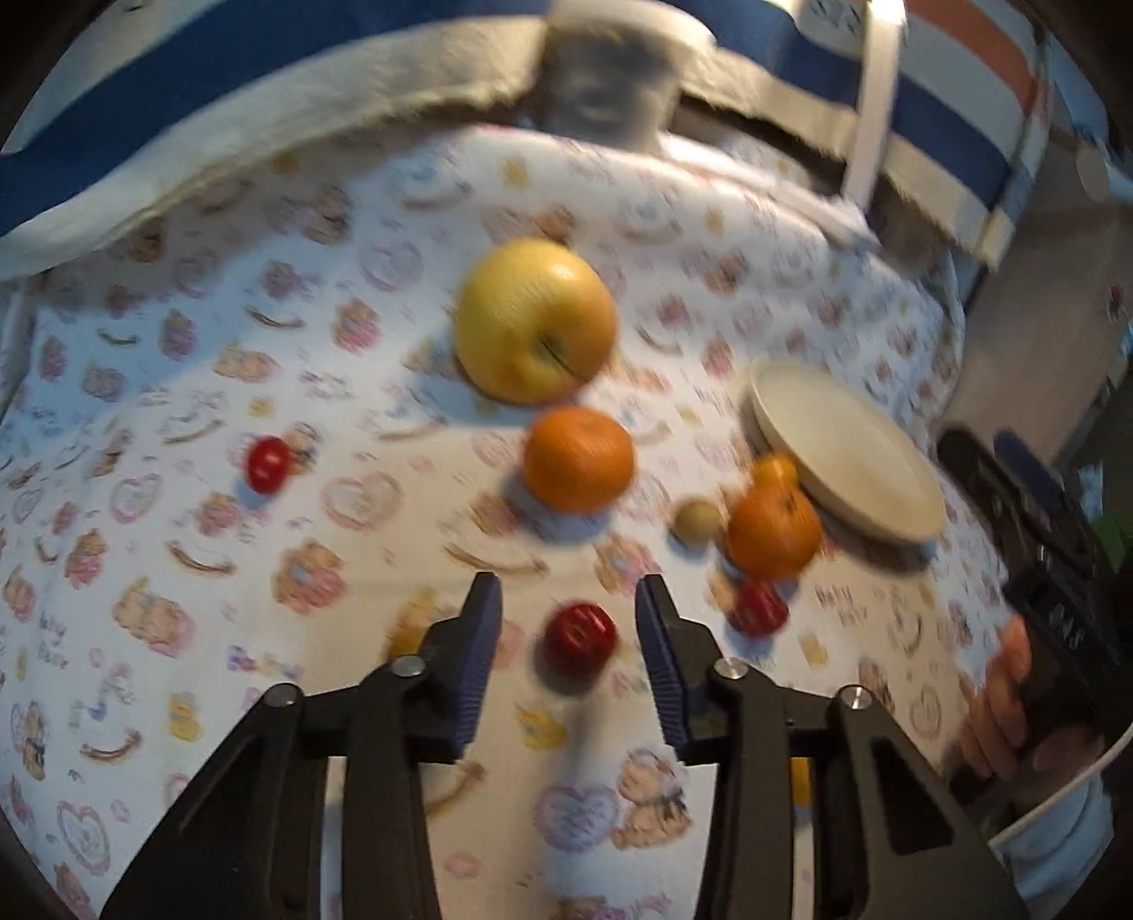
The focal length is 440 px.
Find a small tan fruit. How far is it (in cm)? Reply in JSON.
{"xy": [697, 522], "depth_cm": 18.8}
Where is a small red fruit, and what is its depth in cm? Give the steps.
Pixel: (579, 635)
Opposite edges: (548, 620), (608, 661)
Size in pixels = √((608 − 548)² + (661 − 620)²) = 73 px
Real size ≈ 2.4 cm
Distance = focal length × real size / size in pixels = 440 × 2.4 / 73 = 14.5 cm
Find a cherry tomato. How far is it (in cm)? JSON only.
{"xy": [269, 464], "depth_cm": 15.6}
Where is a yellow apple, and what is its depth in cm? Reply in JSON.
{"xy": [535, 320], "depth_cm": 19.8}
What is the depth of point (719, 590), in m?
0.18
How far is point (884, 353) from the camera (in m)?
0.35
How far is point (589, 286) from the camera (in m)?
0.20
